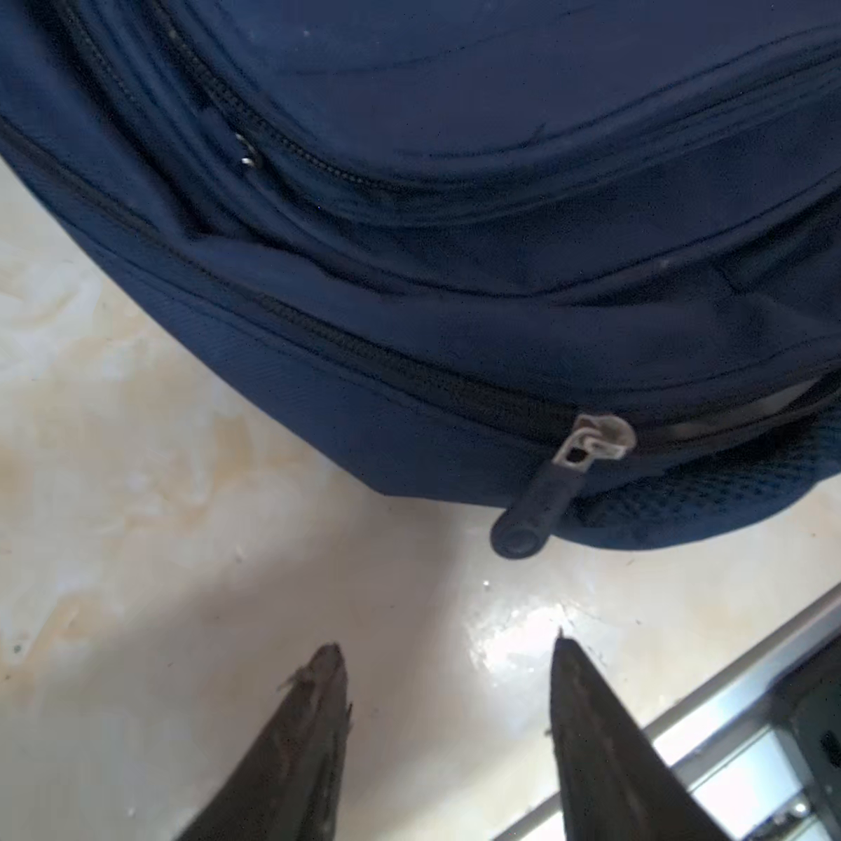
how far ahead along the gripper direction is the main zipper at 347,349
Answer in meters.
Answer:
0.047 meters
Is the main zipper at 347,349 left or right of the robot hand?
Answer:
left
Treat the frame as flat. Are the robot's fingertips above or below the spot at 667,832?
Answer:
above
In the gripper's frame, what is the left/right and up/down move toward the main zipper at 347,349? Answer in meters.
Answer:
left: 0.023 meters, up: 0.050 meters
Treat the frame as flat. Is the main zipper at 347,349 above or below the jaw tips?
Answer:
above
